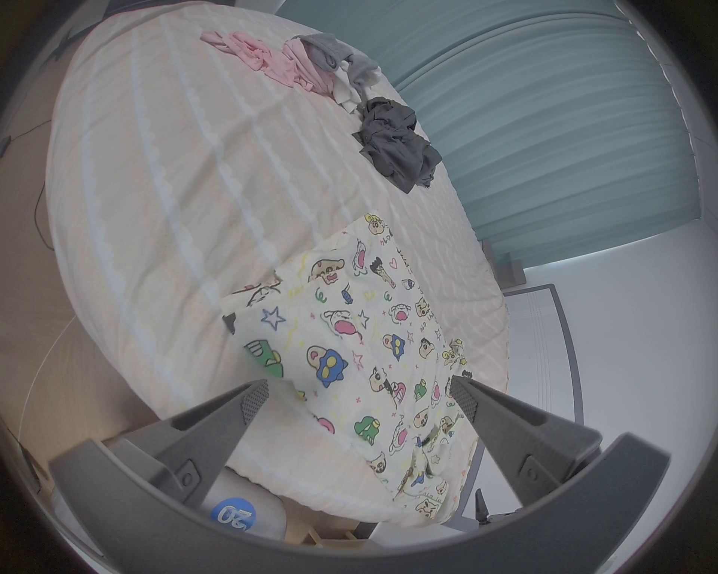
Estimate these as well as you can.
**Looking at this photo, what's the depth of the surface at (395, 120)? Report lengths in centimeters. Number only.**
38.1

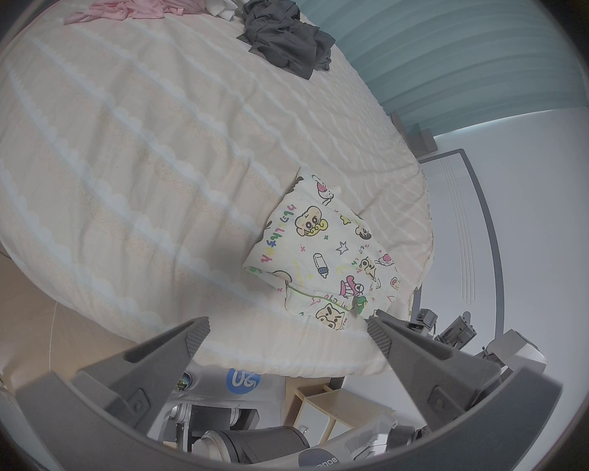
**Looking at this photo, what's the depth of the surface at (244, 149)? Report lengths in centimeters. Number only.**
22.0

